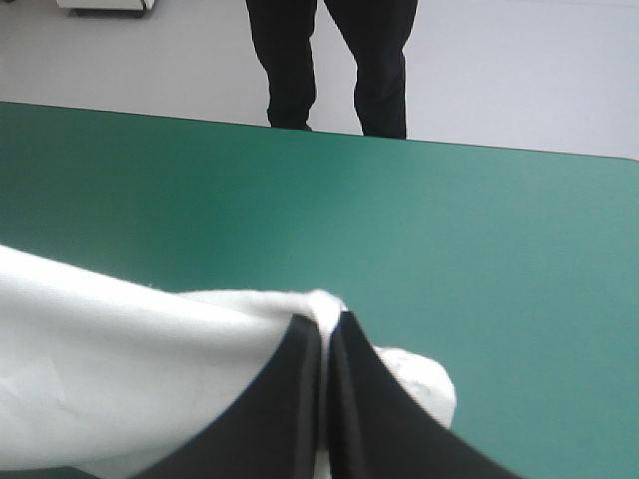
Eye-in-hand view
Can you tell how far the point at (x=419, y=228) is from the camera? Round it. ~58 centimetres
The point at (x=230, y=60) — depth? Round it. ~196 centimetres
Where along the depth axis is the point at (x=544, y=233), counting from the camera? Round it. ~57 centimetres
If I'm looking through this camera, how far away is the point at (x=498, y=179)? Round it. ~62 centimetres
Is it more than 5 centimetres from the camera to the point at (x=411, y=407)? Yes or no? yes
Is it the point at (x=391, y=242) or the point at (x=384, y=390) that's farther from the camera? the point at (x=391, y=242)
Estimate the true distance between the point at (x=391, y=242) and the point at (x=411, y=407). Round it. ~50 centimetres
